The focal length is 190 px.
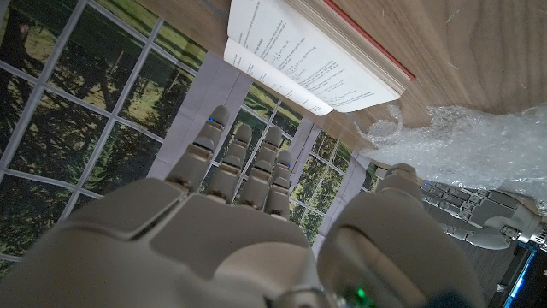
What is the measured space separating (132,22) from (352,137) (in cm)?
69.6

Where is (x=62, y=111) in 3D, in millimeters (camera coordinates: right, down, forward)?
(-504, -106, 446)

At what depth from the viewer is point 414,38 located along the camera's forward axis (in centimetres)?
18.7

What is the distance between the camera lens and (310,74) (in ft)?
0.921

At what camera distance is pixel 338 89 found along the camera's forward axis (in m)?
0.283

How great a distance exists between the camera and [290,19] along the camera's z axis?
20.3 centimetres

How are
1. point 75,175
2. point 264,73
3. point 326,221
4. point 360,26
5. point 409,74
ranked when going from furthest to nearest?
point 326,221
point 75,175
point 264,73
point 409,74
point 360,26

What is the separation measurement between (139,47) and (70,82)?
0.552ft

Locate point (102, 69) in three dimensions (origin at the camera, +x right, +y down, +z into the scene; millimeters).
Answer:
(-423, -202, 458)

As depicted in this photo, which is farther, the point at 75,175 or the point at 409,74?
the point at 75,175

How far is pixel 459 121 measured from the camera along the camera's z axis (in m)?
0.260

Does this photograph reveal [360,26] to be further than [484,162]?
No

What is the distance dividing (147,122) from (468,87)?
65.4 cm

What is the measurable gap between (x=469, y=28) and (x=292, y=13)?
0.495 feet

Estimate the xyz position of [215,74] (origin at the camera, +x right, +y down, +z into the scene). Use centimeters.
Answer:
(-18.4, -23.7, 57.0)

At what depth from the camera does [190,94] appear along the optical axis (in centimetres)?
55.1

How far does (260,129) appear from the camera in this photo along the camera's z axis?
2.205 ft

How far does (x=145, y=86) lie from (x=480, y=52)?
0.636 meters

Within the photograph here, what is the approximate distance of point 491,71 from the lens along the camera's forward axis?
0.590 feet

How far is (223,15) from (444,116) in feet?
1.227

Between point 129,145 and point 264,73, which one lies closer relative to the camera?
point 264,73

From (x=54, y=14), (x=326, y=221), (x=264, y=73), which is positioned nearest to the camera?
(x=264, y=73)

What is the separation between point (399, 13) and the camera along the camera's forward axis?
0.555 ft
